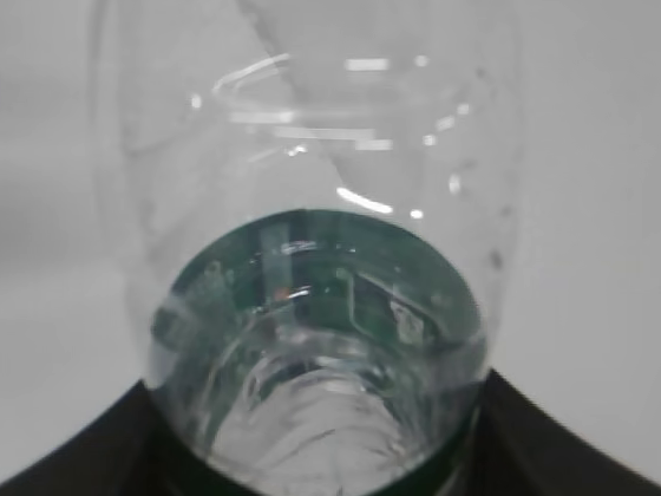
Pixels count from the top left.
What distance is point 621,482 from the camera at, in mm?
71
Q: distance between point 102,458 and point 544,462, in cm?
6
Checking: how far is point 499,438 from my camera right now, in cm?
8
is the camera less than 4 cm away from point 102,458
no
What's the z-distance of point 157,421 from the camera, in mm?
87
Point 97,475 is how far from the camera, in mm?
72
